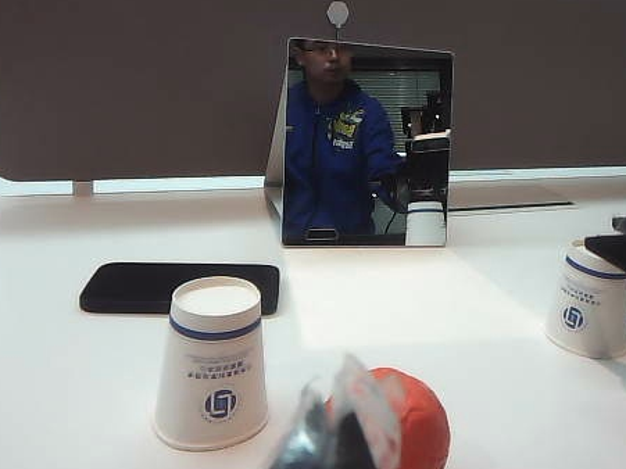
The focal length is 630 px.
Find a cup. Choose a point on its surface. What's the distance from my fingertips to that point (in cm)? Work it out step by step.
Where the fingertips would meet: pixel (329, 422), depth ≈ 9.5 cm
Cup: pixel (210, 397), depth ≈ 37.6 cm
Ahead = object depth - fingertip depth = 37.6 - 9.5 = 28.1 cm
Right of the fingertips ≈ -9.8 cm
Down from the fingertips ≈ 9.7 cm
Straight-line distance = √(ahead² + right² + down²) = √(28.1² + (-9.8)² + 9.7²) = 31.3 cm
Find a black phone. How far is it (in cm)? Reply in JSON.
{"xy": [121, 286], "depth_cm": 55.1}
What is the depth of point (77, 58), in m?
0.729
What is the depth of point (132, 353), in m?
0.473
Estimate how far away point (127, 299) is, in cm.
53.0
